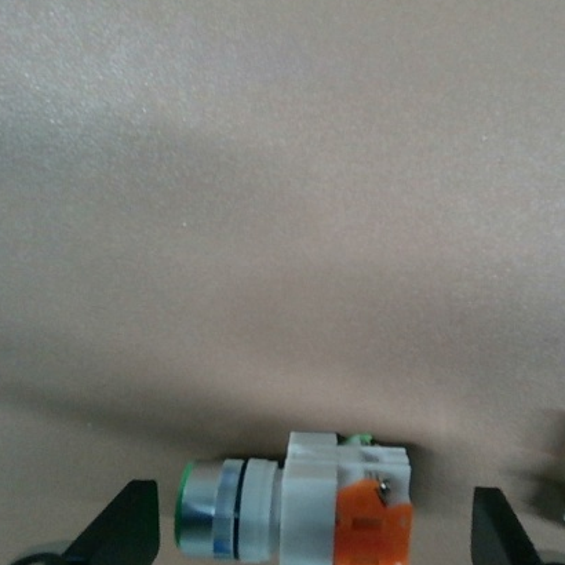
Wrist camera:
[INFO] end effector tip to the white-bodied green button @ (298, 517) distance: 0.034 m
